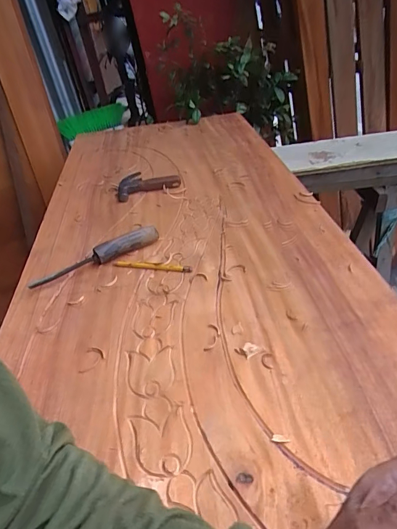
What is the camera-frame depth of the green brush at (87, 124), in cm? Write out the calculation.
Edge pixels: (58, 129), (125, 108)
Actual span parallel to the image plane ~ 32.1 cm
Span in the image = sqrt((125 - 58)**2 + (129 - 108)**2) = 70 px
Focal length ~ 390 px
Depth = focal length * actual span / span in the image = 390 * 32.1 / 70 = 178.8 cm
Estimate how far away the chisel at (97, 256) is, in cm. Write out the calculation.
Edge pixels: (29, 284), (157, 231)
Actual span parallel to the image plane ~ 25.0 cm
Span in the image = sqrt((157 - 29)**2 + (284 - 231)**2) = 139 px
Depth = focal length * actual span / span in the image = 390 * 25.0 / 139 = 70.1 cm
